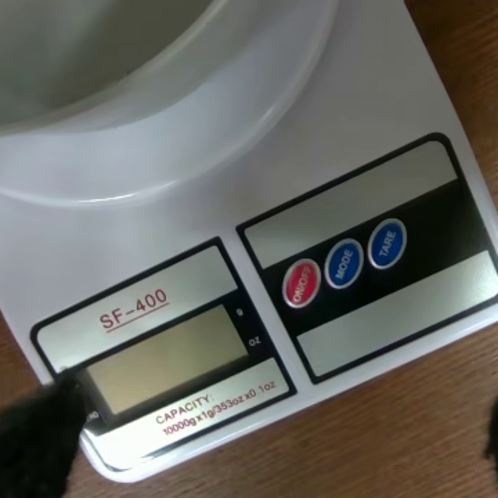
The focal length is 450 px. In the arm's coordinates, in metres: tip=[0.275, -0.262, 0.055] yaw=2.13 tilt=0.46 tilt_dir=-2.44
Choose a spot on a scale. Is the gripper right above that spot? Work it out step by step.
Scale: pixel (241, 248)
Spot straight below the gripper: (301, 356)
Offset right in the image ≈ -0.018 m
Offset up in the image ≈ 0.034 m
Image right, in the arm's axes = (cos(yaw), sin(yaw)) = (cos(2.13), sin(2.13)) = (-0.531, 0.848)
Image up, in the arm's axes = (-sin(yaw), cos(yaw)) = (-0.848, -0.531)
Move = offset right × image right + offset up × image up = -0.018 × (-0.531, 0.848) + 0.034 × (-0.848, -0.531) = (-0.019, -0.033) m
Target = tip + move = (0.275, -0.262) + (-0.019, -0.033) = (0.256, -0.295) m
Length of the move = √((-0.019)² + (-0.033)²) = 0.038 m
Lined up (within 0.02 m)? 0.038 ≥ 0.02, so no
